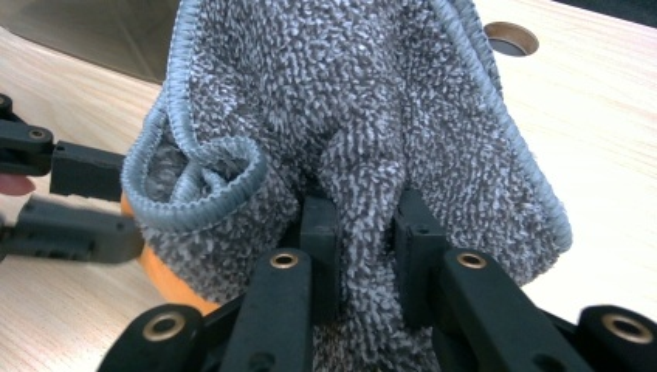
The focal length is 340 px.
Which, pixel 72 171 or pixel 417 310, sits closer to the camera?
pixel 417 310

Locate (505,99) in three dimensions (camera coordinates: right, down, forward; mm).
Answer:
(138, -67, 257)

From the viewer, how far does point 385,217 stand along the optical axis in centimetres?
8.7

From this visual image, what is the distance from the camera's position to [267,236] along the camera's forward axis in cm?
9.1

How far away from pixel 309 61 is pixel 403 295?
0.064 metres

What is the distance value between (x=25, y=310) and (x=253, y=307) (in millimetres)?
183

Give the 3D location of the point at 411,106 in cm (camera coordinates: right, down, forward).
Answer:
(2.8, -2.7, 11.3)

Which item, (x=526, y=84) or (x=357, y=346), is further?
(x=526, y=84)

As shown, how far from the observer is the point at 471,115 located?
108 millimetres

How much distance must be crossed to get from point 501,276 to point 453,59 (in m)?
0.070

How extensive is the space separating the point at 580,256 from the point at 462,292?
0.578 ft

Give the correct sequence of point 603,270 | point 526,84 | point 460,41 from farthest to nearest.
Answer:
point 526,84 > point 603,270 > point 460,41

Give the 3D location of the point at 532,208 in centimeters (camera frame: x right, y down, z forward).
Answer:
(6.4, 0.7, 10.4)

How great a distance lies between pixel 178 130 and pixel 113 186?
0.271 feet

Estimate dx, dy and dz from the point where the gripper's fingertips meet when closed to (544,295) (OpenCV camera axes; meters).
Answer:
(0.108, 0.050, 0.067)

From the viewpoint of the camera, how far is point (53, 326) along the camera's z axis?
0.166 meters

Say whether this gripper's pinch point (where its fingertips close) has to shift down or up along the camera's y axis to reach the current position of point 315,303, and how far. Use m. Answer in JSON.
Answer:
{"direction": "down", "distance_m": 0.019}

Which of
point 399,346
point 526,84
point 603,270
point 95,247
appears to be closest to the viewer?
point 399,346

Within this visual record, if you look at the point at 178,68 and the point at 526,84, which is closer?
the point at 178,68

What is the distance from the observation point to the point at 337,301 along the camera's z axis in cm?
8.1

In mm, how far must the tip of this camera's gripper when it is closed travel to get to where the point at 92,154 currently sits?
113

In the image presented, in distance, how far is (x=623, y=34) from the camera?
302mm

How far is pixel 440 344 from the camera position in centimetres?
7.3

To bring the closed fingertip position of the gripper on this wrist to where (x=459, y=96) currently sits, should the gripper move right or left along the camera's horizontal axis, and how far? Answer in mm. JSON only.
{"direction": "right", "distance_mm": 34}

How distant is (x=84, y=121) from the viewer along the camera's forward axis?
9.27 inches

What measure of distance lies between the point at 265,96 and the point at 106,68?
0.245 meters

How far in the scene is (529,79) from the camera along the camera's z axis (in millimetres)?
269
